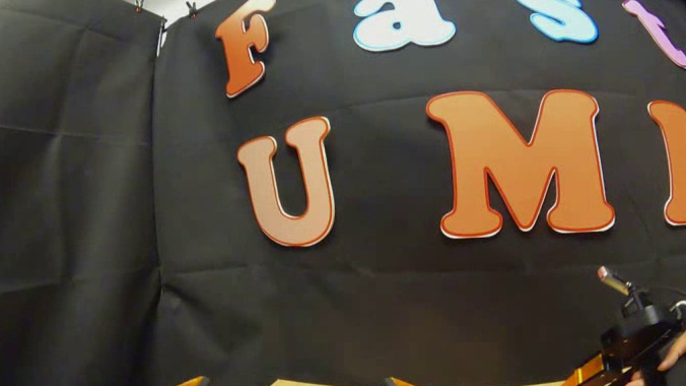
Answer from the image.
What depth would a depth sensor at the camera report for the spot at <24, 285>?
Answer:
41.8 cm
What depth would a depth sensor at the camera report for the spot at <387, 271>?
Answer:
64.5 cm
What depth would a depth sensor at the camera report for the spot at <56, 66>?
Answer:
56.7 cm
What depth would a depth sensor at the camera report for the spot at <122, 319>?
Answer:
63.3 cm
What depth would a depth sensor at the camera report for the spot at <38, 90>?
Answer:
51.8 cm
